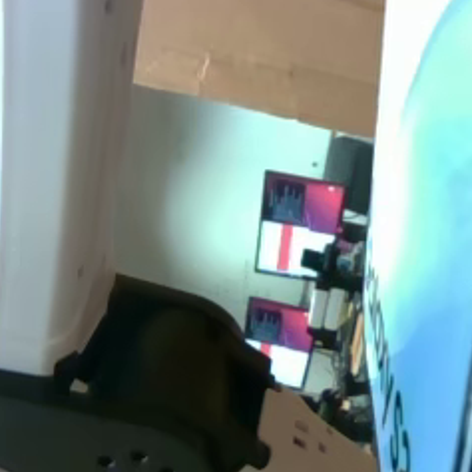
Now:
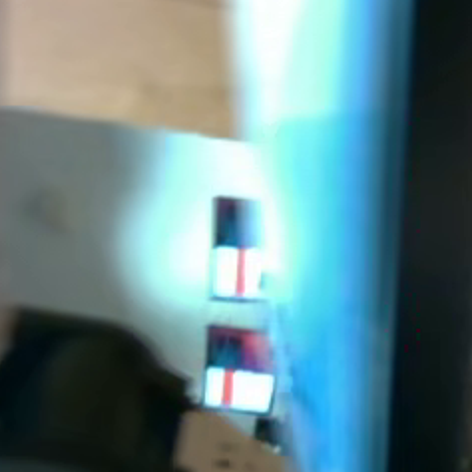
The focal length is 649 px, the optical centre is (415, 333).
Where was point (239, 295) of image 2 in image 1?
[282, 270]
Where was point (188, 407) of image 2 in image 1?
[269, 385]
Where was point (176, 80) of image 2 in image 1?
[250, 58]
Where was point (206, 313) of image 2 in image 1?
[247, 285]
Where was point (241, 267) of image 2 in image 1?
[286, 243]
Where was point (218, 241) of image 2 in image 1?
[264, 216]
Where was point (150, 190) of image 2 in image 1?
[202, 160]
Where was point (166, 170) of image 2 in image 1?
[219, 141]
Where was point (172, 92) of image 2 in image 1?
[245, 70]
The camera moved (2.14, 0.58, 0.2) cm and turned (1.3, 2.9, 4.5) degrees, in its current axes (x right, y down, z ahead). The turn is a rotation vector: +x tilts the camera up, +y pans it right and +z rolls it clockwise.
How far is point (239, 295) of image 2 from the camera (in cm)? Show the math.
Same point in image 1: (282, 270)
Lens distortion: small
With the camera's turn undone = (282, 270) rotated by (-1.3, -2.9, -4.5) degrees = (244, 296)
Shift in x = 244 - 239 = 5 px, too small to triangulate
Depth by eye ≈ 275.9 cm
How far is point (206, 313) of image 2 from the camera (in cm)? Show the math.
Same point in image 1: (247, 285)
Lens distortion: small
With the camera's turn undone = (247, 285) rotated by (-1.3, -2.9, -4.5) degrees = (209, 314)
Shift in x = 209 - 206 = 3 px, too small to triangulate
Depth by eye ≈ 364.5 cm
